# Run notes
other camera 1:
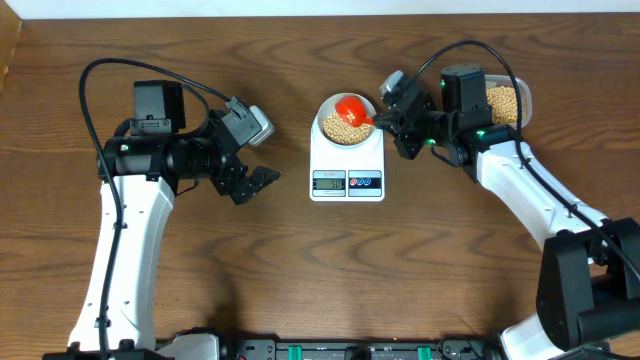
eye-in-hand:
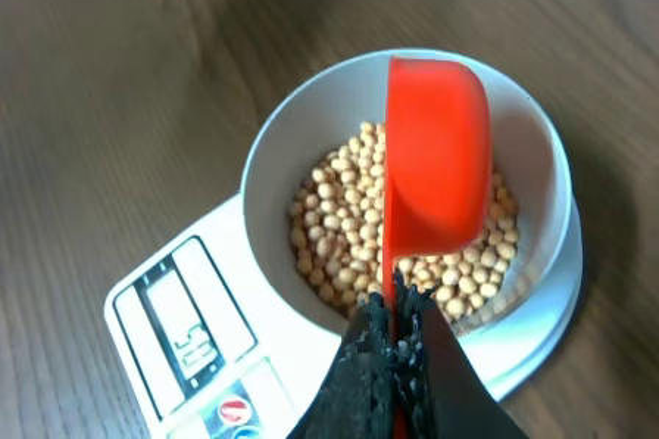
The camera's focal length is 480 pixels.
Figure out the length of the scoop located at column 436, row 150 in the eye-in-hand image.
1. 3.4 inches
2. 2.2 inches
2.
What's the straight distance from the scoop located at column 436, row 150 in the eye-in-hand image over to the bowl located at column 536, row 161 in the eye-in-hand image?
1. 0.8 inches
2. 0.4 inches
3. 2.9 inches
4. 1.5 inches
3.
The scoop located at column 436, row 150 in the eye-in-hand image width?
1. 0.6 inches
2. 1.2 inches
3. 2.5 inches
2.
